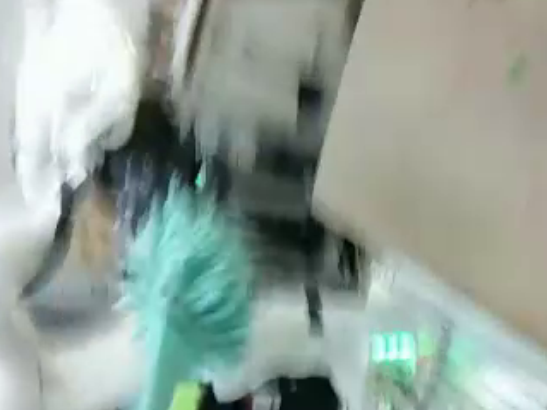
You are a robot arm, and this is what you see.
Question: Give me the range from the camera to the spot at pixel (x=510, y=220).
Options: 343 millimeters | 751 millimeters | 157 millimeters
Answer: 751 millimeters

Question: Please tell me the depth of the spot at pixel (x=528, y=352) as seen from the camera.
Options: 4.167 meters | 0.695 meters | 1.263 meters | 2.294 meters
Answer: 0.695 meters

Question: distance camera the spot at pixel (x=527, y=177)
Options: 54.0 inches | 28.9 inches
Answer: 28.9 inches

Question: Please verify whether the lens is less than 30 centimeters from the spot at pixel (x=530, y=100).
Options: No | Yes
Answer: No

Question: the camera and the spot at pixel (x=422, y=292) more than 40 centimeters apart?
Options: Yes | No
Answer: Yes

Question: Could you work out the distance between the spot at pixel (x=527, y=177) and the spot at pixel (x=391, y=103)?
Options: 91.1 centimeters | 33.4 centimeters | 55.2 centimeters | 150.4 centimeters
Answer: 33.4 centimeters

